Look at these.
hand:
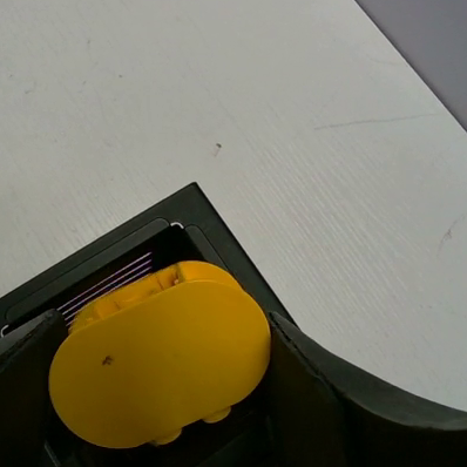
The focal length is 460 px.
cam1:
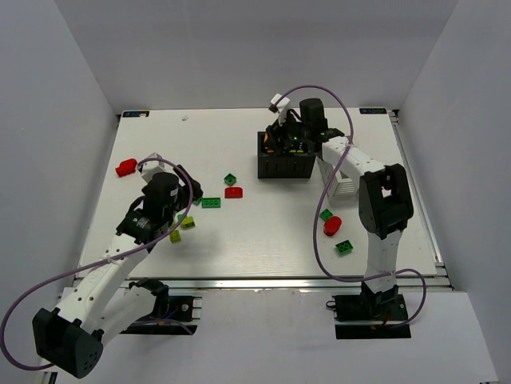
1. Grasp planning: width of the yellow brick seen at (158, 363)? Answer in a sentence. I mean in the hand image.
The estimated width of the yellow brick seen at (158, 363) is 4.3cm.
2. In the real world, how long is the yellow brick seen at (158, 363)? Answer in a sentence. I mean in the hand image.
Based on the photo, the length of the yellow brick seen at (158, 363) is estimated at 6.2cm.
